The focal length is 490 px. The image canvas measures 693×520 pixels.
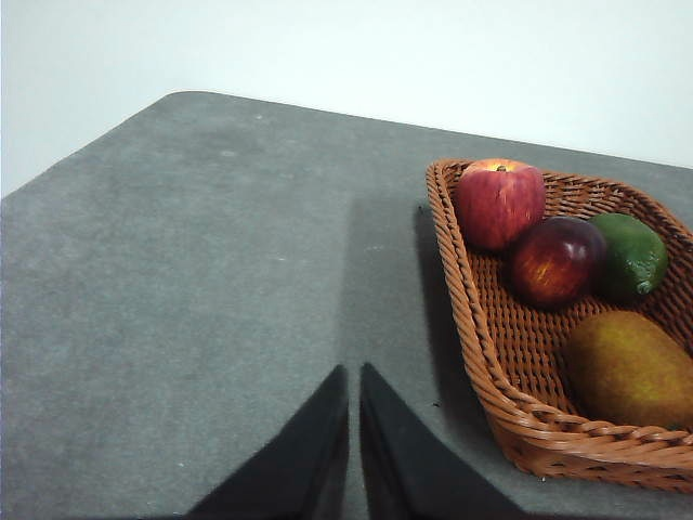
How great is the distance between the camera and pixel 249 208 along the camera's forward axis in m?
0.428

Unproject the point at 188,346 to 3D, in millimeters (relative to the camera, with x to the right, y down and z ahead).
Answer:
(-94, 49, 281)

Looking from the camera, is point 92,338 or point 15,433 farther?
point 92,338

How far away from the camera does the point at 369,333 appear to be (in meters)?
0.313

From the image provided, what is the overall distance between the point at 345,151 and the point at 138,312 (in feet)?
1.151

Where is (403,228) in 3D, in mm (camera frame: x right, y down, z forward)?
(43, -29, 438)

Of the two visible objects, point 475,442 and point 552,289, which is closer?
point 475,442

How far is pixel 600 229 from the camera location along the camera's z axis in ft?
1.177

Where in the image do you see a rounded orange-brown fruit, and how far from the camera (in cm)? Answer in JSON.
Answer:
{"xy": [631, 368], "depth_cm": 25.6}

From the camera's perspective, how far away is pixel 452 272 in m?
0.280

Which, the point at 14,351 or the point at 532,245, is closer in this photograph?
the point at 14,351

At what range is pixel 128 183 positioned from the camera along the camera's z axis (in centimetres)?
43.3

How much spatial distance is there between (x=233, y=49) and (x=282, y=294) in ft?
1.507

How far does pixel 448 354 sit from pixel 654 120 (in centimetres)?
59.0

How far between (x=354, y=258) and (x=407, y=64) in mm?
390

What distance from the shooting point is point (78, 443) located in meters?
0.221

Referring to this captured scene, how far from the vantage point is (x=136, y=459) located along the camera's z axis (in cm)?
21.8

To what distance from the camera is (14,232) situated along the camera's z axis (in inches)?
13.70
